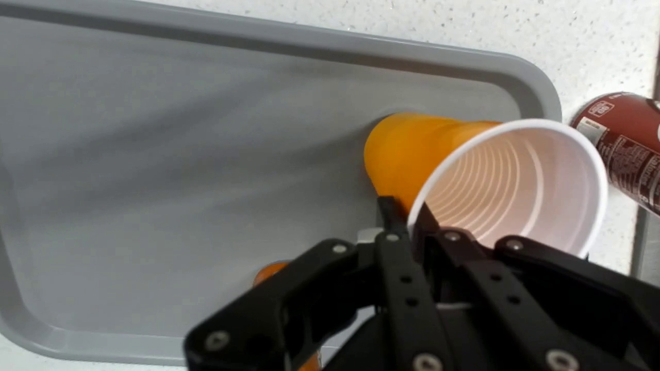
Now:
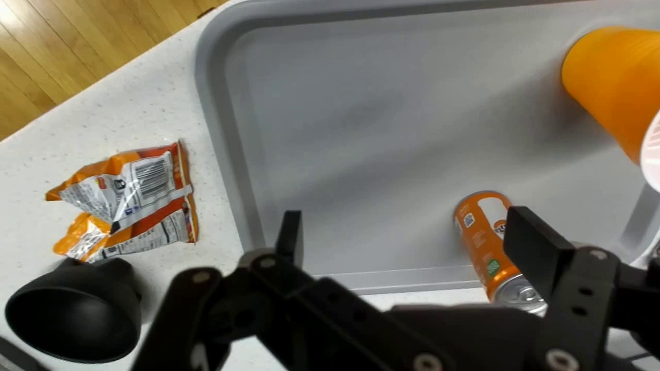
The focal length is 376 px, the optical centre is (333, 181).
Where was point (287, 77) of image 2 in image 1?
[34, 83]
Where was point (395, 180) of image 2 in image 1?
[182, 231]
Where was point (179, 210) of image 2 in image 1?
out of view
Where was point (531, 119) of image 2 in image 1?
[337, 188]
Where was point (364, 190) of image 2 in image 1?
[143, 237]
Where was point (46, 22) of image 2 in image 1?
out of view
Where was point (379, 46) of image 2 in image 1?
[151, 69]
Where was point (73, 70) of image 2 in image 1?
out of view
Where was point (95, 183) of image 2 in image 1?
out of view
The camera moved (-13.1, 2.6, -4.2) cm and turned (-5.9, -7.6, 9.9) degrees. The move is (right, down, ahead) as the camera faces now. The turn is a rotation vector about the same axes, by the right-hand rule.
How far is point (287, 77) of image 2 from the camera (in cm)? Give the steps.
Match in image 1: (34, 83)
Lens distortion: small
Without the rotation = (34, 83) rotated by (5.9, 7.6, -9.9) degrees = (88, 98)
Shift in x = 88 − 287 = -199 px
Pixels from centre = 88 − 333 = -245 px
Depth = (focal length × move right − pixels from centre × move ahead) / shift = (376 × (-13.1) − (-245) × (-4.2)) / (-199) = (-4925.6 − 1029) / (-199) = -5954.6 / (-199) = 29.9 cm
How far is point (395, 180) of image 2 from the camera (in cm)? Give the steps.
Match in image 1: (182, 231)
Lens distortion: small
Without the rotation = (182, 231) rotated by (5.9, 7.6, -9.9) degrees = (245, 211)
Shift in x = 245 − 395 = -150 px
Pixels from centre = 245 − 333 = -88 px
Depth = (focal length × move right − pixels from centre × move ahead) / shift = (376 × (-13.1) − (-88) × (-4.2)) / (-150) = (-4925.6 − 369.6) / (-150) = -5295.2 / (-150) = 35.3 cm
